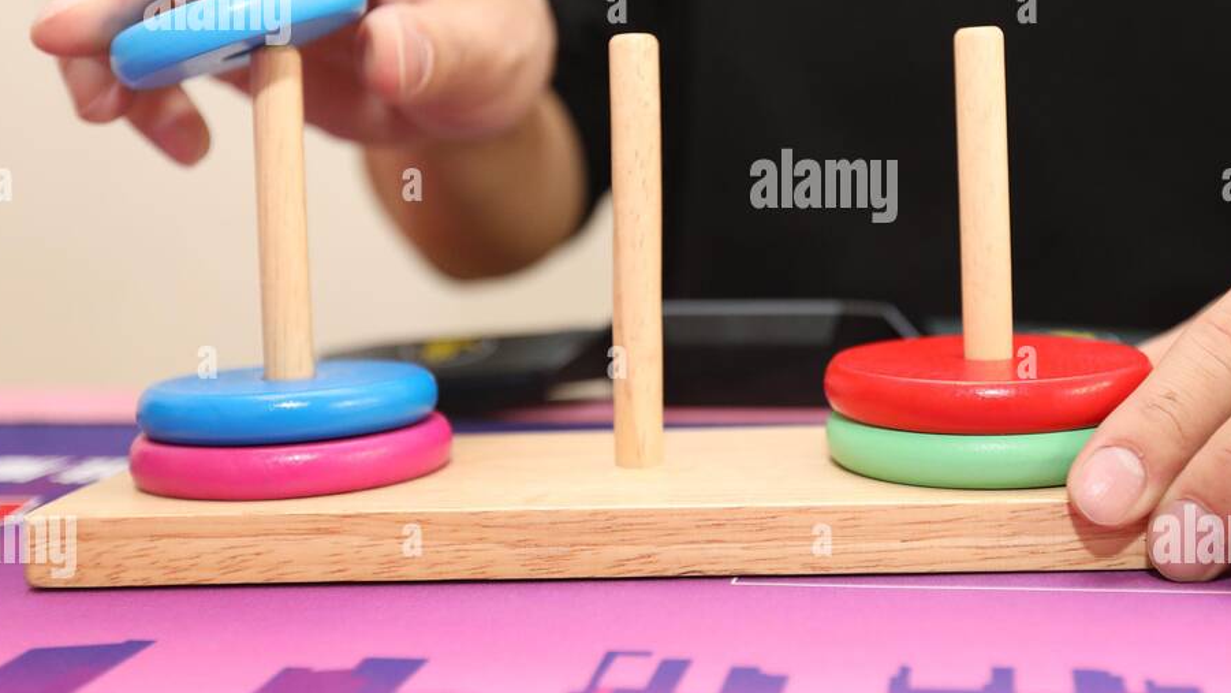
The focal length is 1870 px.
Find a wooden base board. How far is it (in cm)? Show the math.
Position in the image: (574, 525)
Edges: (32, 533), (1133, 533)
Span in the image = 1133 - 32 = 1101 px
Actual span ≈ 22.7 cm
Depth = focal length * actual span / span in the image = 1870 * 22.7 / 1101 = 38.6 cm
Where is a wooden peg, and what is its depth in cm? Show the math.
Position in the image: (635, 252)
Edges: (633, 34), (640, 465)
Span in the image = sqrt((640 - 633)^2 + (465 - 34)^2) = 431 px
Actual span ≈ 9.6 cm
Depth = focal length * actual span / span in the image = 1870 * 9.6 / 431 = 41.7 cm
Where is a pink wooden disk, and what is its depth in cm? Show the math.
Position in the image: (291, 462)
Edges: (135, 477), (451, 453)
Span in the image = sqrt((451 - 135)^2 + (477 - 453)^2) = 317 px
Actual span ≈ 6.7 cm
Depth = focal length * actual span / span in the image = 1870 * 6.7 / 317 = 39.5 cm
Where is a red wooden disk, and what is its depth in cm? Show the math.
Position in the image: (984, 386)
Edges: (824, 390), (1148, 372)
Span in the image = sqrt((1148 - 824)^2 + (390 - 372)^2) = 324 px
Actual span ≈ 6.9 cm
Depth = focal length * actual span / span in the image = 1870 * 6.9 / 324 = 39.8 cm
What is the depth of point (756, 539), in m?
0.39
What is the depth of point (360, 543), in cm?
38.5
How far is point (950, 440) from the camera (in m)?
0.40
